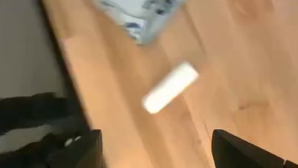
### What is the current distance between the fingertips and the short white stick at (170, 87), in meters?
0.204

